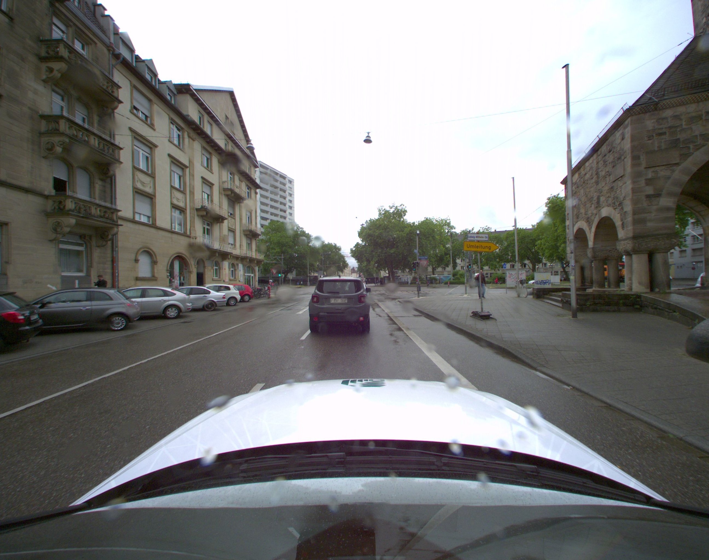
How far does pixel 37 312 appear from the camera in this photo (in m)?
7.12

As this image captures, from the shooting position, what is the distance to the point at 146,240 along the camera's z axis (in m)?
18.5

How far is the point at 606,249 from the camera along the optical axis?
38.1 feet

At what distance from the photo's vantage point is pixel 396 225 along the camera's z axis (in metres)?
66.1

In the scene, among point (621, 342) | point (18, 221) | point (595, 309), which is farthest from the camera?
point (18, 221)

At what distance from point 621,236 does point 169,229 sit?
88.2ft

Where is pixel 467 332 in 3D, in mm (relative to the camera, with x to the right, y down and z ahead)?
(2990, 1472, 7326)

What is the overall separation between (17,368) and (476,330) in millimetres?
10311

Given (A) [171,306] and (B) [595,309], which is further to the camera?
(A) [171,306]

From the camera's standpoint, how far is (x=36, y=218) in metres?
12.1

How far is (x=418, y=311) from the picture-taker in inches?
513

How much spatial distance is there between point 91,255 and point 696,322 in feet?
74.4

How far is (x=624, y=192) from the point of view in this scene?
9228mm

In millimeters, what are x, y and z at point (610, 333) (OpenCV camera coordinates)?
(5777, 1246, 6097)

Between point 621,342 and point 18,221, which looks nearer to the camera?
point 621,342

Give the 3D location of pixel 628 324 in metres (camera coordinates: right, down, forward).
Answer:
(6.96, 1.17, 6.85)

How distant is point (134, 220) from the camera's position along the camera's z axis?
57.2ft

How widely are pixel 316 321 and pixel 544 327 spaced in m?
6.11

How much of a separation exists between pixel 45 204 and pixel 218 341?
13199 millimetres

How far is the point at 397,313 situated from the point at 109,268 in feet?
55.4

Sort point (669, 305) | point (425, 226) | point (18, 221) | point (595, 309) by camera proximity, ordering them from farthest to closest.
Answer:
1. point (425, 226)
2. point (18, 221)
3. point (595, 309)
4. point (669, 305)

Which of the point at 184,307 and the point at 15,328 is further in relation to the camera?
the point at 184,307

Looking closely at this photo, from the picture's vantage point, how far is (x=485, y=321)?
8646 millimetres
